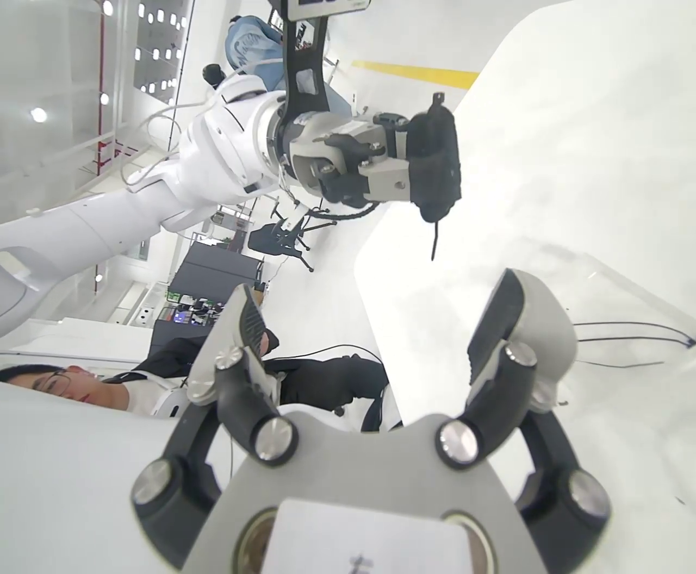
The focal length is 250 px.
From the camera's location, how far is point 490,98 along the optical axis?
0.420m

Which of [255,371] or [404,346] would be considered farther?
[404,346]

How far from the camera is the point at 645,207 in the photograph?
0.725 ft

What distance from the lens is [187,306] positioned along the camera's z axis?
12.817 ft

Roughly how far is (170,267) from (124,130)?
3113mm

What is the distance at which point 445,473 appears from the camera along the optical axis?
0.167 ft

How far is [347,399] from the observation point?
82.7 cm

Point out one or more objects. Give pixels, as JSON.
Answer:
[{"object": "tie", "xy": [434, 241]}]

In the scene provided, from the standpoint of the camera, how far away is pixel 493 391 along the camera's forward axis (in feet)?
0.203

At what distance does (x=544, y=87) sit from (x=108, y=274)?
21.586 feet

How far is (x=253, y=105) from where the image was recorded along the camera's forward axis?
24.0cm

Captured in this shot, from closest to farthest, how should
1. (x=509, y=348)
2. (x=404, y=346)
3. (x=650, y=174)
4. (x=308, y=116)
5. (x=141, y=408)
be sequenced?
1. (x=509, y=348)
2. (x=308, y=116)
3. (x=650, y=174)
4. (x=404, y=346)
5. (x=141, y=408)

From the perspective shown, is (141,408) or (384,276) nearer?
(384,276)

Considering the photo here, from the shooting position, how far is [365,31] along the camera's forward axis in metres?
3.720

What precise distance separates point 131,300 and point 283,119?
6037 mm

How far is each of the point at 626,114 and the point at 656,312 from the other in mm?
208

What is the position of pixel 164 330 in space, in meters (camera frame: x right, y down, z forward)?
(-2.999, 0.910, 3.558)

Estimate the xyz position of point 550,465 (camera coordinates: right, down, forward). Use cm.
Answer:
(4.7, 5.2, 6.3)
